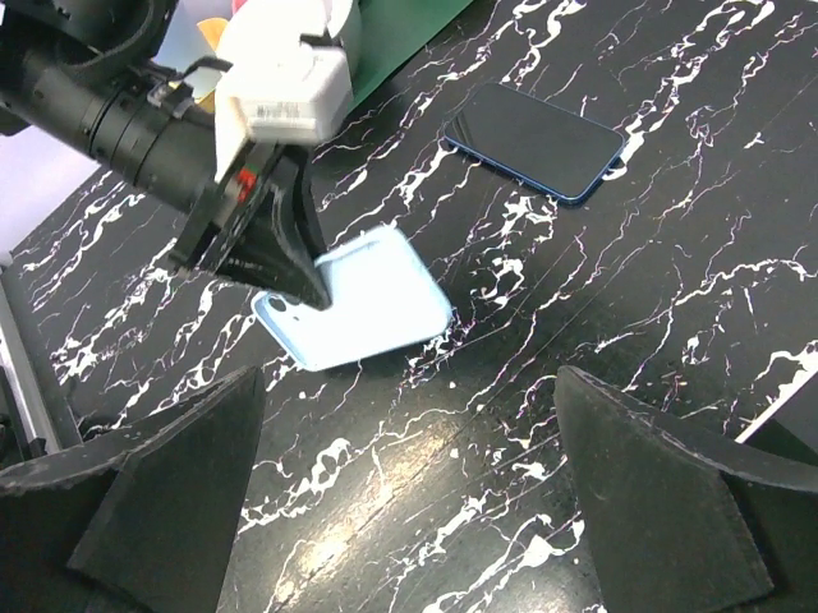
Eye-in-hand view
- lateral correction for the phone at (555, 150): Right
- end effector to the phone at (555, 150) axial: 0.282 m
